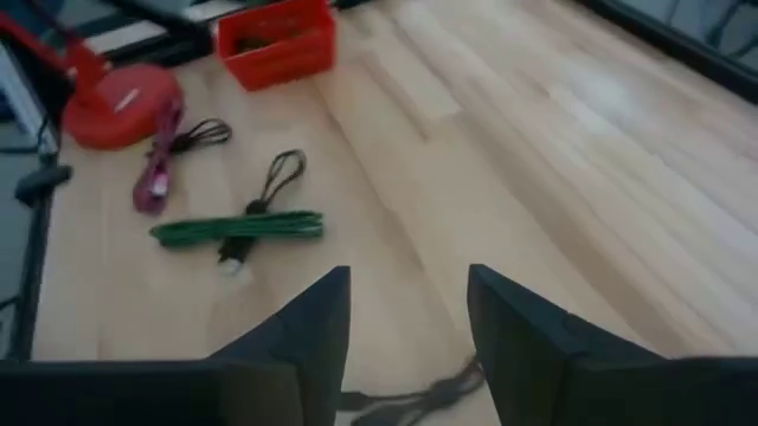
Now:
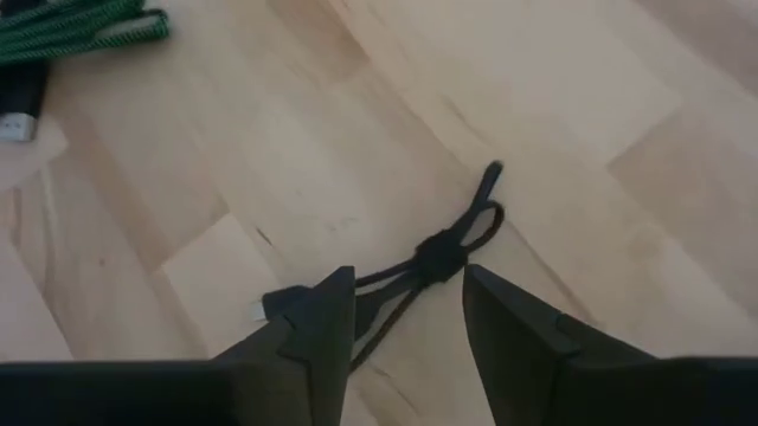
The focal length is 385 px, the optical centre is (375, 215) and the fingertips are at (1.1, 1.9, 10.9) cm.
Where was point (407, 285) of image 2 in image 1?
[420, 406]
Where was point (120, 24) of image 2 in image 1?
[302, 227]
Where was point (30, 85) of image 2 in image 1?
[245, 247]
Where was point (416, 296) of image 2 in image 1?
[425, 415]
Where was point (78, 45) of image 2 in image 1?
[278, 234]
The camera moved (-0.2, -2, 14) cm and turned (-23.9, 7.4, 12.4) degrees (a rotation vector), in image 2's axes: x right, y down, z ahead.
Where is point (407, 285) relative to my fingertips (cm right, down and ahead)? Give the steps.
Match in image 1: (420, 406)
Lens distortion: small
Corrected for the turn = (420, 406) rotated by (23.9, -7.4, -12.4) degrees = (387, 225)
Shift in y = 225 - 285 = -60 px
Pixels from centre = 225 - 215 = 10 px
Depth = (focal length × move down - pixels from centre × move ahead) / shift = (385 × (-2) - 10 × 14) / (-60) = (-770 - 140) / (-60) = -910 / (-60) = 15.2 cm
Right of the camera = (x - centre x) × depth / focal length = (407 - 375) × 15.2 / 385 = 1.3 cm
Down from the camera = (y - centre y) × depth / focal length = (285 - 215) × 15.2 / 385 = 2.8 cm
Offset = (right, down, depth) - fingertips = (1.3, 2.8, 15.2) - (1.1, 1.9, 10.9) = (0.2, 0.9, 4.3) cm
If I closed now, would that point be between the fingertips? no
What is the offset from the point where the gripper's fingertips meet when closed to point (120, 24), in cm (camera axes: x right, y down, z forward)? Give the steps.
Match in image 1: (302, 227)
Lens distortion: small
Corrected for the turn = (302, 227) rotated by (23.9, -7.4, -12.4) degrees = (228, 81)
Shift in x = 228 - 120 = 108 px
Pixels from centre = 228 - 375 = -147 px
Depth = (focal length × move right - pixels from centre × move ahead) / shift = (385 × (-0.2) - (-147) × 14) / 108 = (-77 - (-2058)) / 108 = 1981 / 108 = 18.3 cm
Right of the camera ≈ -12.3 cm
Down from the camera ≈ -9.2 cm
Offset = (right, down, depth) - fingertips = (-12.3, -9.2, 18.3) - (1.1, 1.9, 10.9) = (-13.4, -11.1, 7.4) cm
If I closed now, would that point be between the fingertips? no
